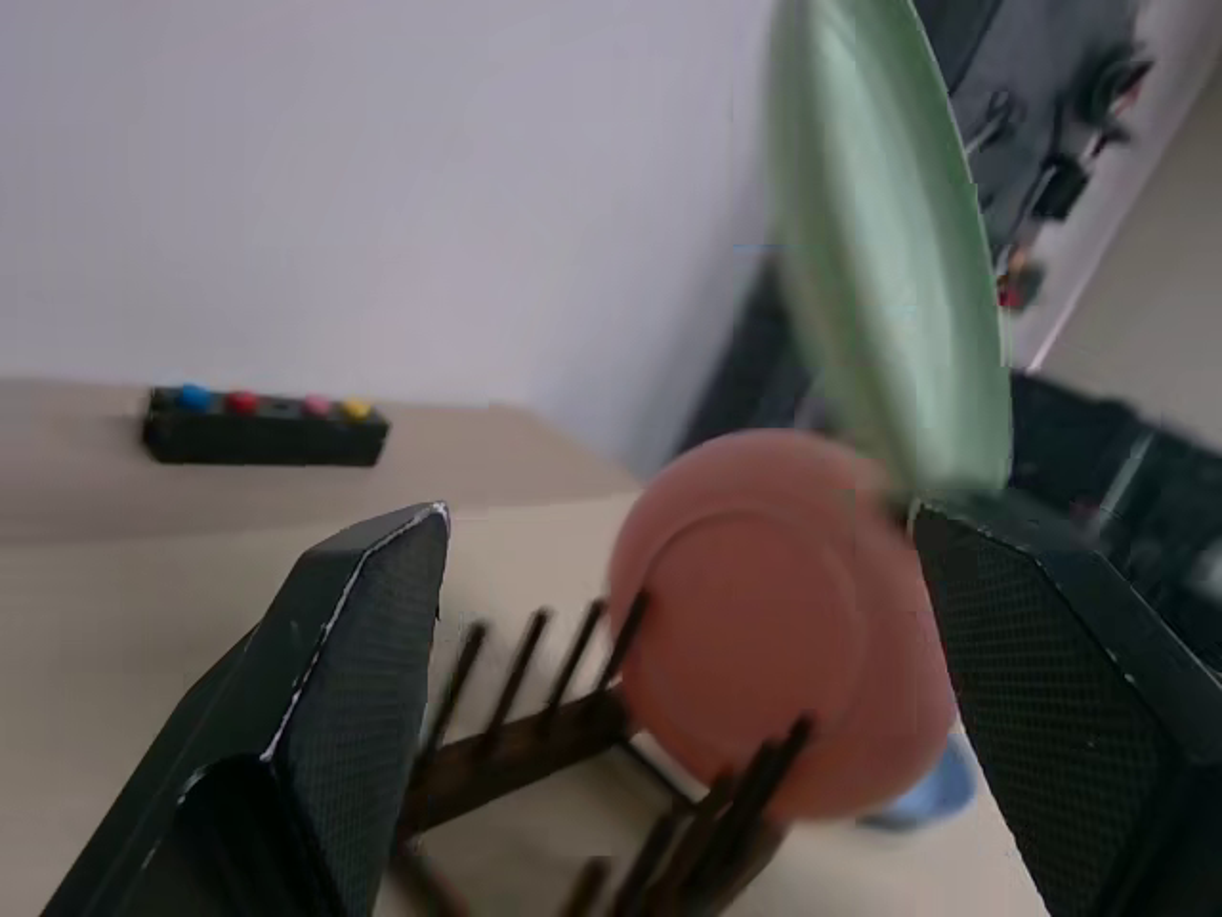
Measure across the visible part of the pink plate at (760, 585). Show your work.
Actual size: about 15.6 cm
Edge pixels: (724, 439), (818, 817)
Size in the image = sqrt((818 - 724)^2 + (817 - 439)^2) = 390 px
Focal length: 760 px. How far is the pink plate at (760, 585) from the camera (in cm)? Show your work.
Distance = focal length * actual size / size in the image = 760 * 15.6 / 390 = 30.4 cm
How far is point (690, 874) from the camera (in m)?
0.277
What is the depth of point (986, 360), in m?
0.281
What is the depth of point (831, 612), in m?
0.284
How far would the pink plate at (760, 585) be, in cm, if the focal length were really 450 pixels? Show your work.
Distance = focal length * actual size / size in the image = 450 * 15.6 / 390 = 18.0 cm
